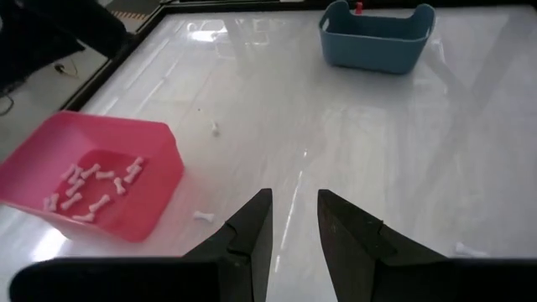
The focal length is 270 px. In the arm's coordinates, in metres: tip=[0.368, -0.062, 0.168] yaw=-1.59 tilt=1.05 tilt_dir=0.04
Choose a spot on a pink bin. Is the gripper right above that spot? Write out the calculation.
Pink bin: at (82, 139)
Where the gripper would land: (304, 298)
Error right in the picture: about -0.291 m
Error up in the picture: about 0.200 m
Picture right, in the arm's axes = (cos(yaw), sin(yaw)) = (cos(-1.59), sin(-1.59)) = (-0.019, -1.000)
Picture up, in the arm's axes = (-sin(yaw), cos(yaw)) = (1.000, -0.019)
Move = error right * picture right + error up * picture up = -0.291 * (-0.019, -1.000) + 0.200 * (1.000, -0.019) = (0.206, 0.287) m
Goal = tip + move = (0.368, -0.062) + (0.206, 0.287) = (0.574, 0.225) m
Length of the move = sqrt(0.206^2 + 0.287^2) = 0.353 m
Lined up (within 0.02 m)? 0.353 >= 0.02, so no
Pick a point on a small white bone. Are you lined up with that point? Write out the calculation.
Small white bone: at (205, 216)
Where the gripper would land: (304, 298)
Error right in the picture: about -0.103 m
Error up in the picture: about 0.085 m
Picture right, in the arm's axes = (cos(yaw), sin(yaw)) = (cos(-1.59), sin(-1.59)) = (-0.019, -1.000)
Picture up, in the arm's axes = (-sin(yaw), cos(yaw)) = (1.000, -0.019)
Move = error right * picture right + error up * picture up = -0.103 * (-0.019, -1.000) + 0.085 * (1.000, -0.019) = (0.087, 0.101) m
Goal = tip + move = (0.368, -0.062) + (0.087, 0.101) = (0.455, 0.039) m
Length of the move = sqrt(0.087^2 + 0.101^2) = 0.133 m
Lined up (within 0.02 m)? 0.133 >= 0.02, so no
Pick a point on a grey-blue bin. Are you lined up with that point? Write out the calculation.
Grey-blue bin: at (373, 43)
Where the gripper would land: (304, 298)
Error right in the picture: about 0.117 m
Error up in the picture: about 0.293 m
Picture right, in the arm's axes = (cos(yaw), sin(yaw)) = (cos(-1.59), sin(-1.59)) = (-0.019, -1.000)
Picture up, in the arm's axes = (-sin(yaw), cos(yaw)) = (1.000, -0.019)
Move = error right * picture right + error up * picture up = 0.117 * (-0.019, -1.000) + 0.293 * (1.000, -0.019) = (0.291, -0.123) m
Goal = tip + move = (0.368, -0.062) + (0.291, -0.123) = (0.659, -0.185) m
Length of the move = sqrt(0.291^2 + (-0.123)^2) = 0.316 m
Lined up (within 0.02 m)? 0.316 >= 0.02, so no
